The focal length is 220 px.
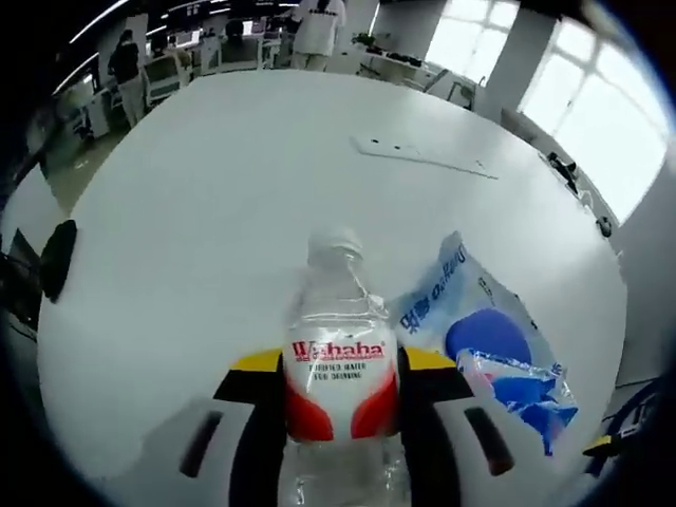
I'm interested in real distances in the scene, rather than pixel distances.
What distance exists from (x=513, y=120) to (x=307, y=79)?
7.018ft

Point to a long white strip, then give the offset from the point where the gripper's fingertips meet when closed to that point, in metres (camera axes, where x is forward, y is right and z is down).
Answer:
(423,158), offset (0.176, 0.120, -0.190)

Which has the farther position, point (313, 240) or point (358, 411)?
point (313, 240)

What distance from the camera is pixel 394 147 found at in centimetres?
30.0

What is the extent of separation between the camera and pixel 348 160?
0.832ft

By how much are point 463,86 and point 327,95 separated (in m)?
2.770

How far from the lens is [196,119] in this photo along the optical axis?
0.272 meters

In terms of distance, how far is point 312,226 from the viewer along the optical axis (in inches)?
7.30

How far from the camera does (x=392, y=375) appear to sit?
0.079 metres

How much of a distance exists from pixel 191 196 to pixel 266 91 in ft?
1.195

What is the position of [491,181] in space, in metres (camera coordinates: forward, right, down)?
(0.330, 0.270, -0.130)

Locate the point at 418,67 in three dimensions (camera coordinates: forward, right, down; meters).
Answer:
(2.189, 1.039, -2.597)

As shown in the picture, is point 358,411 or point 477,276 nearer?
point 358,411

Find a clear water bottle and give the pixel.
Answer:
(340, 364)

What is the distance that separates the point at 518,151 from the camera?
0.604m

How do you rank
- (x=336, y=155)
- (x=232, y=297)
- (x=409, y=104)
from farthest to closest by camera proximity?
(x=409, y=104) > (x=336, y=155) > (x=232, y=297)

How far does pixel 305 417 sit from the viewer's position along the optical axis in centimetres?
6.9

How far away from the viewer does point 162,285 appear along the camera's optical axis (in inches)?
4.99

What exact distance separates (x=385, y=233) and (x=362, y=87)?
559mm
